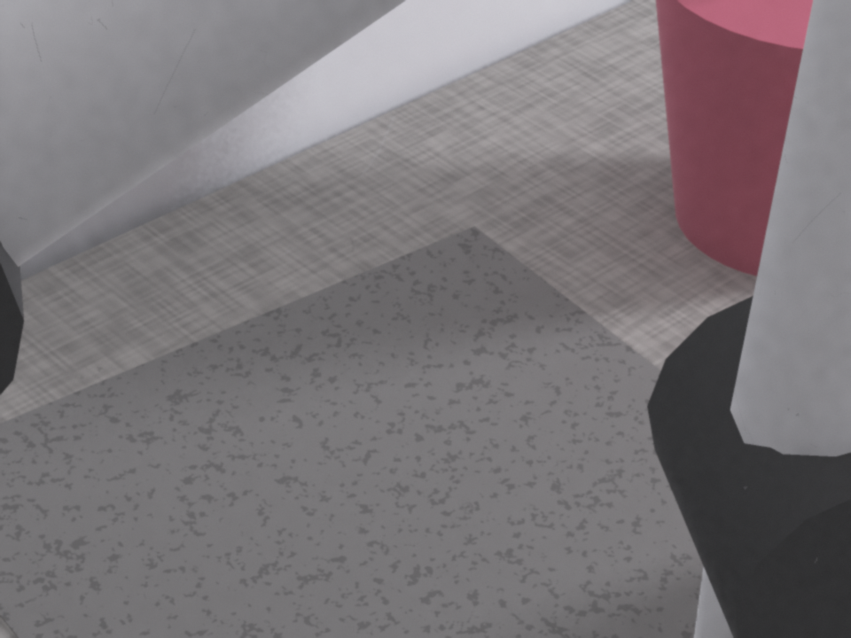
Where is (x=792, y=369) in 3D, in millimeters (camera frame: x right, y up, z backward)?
(83, -11, -487)

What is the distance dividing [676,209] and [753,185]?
0.063 m

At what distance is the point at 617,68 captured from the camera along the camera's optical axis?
1000 mm

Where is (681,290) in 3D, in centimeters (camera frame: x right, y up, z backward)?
(10.2, 1.2, -86.5)

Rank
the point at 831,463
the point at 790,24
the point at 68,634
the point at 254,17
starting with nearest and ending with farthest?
1. the point at 254,17
2. the point at 831,463
3. the point at 68,634
4. the point at 790,24

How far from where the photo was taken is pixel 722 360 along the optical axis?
0.529 metres

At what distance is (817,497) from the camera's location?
1.593ft

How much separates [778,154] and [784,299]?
1.155 feet

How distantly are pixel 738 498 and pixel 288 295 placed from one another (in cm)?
38.0

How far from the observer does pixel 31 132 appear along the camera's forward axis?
427 millimetres

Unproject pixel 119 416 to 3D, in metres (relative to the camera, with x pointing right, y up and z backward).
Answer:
(-0.113, -0.036, -0.796)

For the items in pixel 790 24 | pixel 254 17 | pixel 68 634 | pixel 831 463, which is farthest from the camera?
pixel 790 24

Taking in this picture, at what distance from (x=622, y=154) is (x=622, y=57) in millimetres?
83

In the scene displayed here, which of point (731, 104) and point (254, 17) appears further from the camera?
point (731, 104)

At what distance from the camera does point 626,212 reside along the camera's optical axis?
2.979 ft

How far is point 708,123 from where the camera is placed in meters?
0.834

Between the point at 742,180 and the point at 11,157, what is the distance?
18.14 inches

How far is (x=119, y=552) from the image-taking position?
29.09 inches

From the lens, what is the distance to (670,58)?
839mm

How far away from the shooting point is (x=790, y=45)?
0.787 metres

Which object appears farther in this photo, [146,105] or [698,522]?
[698,522]

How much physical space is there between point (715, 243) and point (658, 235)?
0.030 metres
